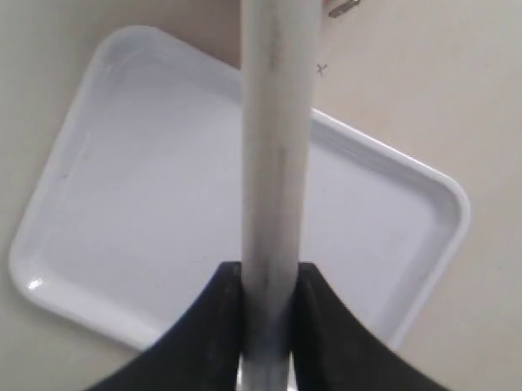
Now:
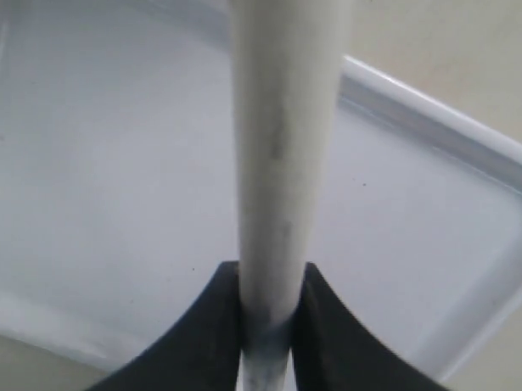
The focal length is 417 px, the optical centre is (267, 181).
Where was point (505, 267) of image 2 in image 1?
[425, 253]
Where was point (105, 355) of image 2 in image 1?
[130, 334]
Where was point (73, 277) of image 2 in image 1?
[114, 265]
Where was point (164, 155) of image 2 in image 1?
[189, 170]
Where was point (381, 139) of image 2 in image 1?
[332, 159]
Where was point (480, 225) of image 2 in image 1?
[403, 220]
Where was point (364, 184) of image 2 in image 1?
[323, 190]
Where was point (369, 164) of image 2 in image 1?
[325, 176]
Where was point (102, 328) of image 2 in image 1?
[131, 309]
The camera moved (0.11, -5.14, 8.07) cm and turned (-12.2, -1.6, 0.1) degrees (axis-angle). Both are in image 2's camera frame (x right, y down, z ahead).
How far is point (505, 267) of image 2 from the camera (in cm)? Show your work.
Match in image 1: (425, 253)
Lens distortion: small
Corrected for the turn = (425, 253) rotated by (12.2, 1.6, -0.1) degrees = (436, 163)
Disparity in y = 163 − 267 = -104 px
Pixels from centre = 163 − 181 = -18 px
Depth = (focal length × move down − pixels from centre × move ahead) ÷ disparity = (417 × (-5.14) − (-18) × 8.07) ÷ (-104) = (-2143.38 − (-145.26)) ÷ (-104) = -1998.12 ÷ (-104) = 19.2 cm
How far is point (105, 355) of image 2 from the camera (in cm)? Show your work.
Match in image 1: (130, 334)
Lens distortion: small
Corrected for the turn = (130, 334) rotated by (12.2, 1.6, -0.1) degrees = (150, 239)
Disparity in y = 239 − 355 = -116 px
Pixels from centre = 239 − 181 = 58 px
Depth = (focal length × move down − pixels from centre × move ahead) ÷ disparity = (417 × (-5.14) − 58 × 8.07) ÷ (-116) = (-2143.38 − 468.06) ÷ (-116) = -2611.44 ÷ (-116) = 22.5 cm
